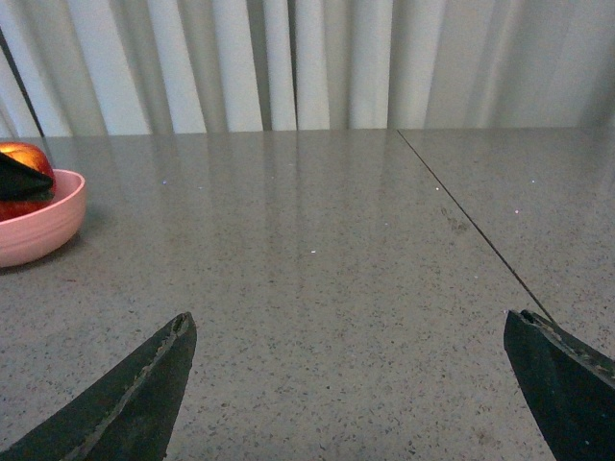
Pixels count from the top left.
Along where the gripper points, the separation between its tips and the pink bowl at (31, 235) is 19.3 centimeters.
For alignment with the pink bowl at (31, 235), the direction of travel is left.
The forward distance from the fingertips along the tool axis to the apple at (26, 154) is 25.4 centimeters.
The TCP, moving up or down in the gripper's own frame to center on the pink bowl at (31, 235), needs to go 8.7 centimeters down.
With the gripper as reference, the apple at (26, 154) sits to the left.
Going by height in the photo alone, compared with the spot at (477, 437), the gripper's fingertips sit higher.
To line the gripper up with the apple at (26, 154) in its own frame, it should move 26.2 centimeters left and 3.8 centimeters down.
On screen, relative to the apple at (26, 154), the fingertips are lower.
